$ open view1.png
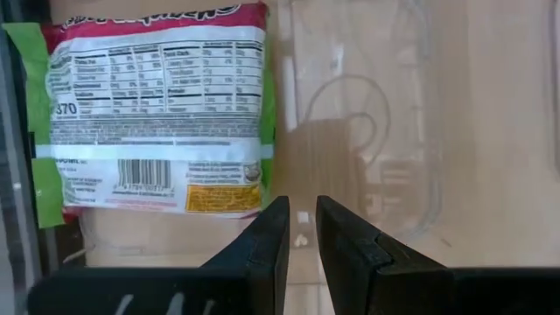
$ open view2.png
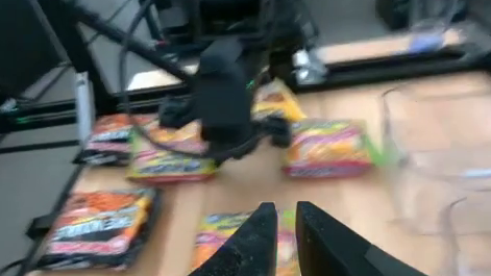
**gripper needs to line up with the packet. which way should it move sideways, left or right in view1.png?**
Left

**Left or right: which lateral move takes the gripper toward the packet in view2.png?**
Left

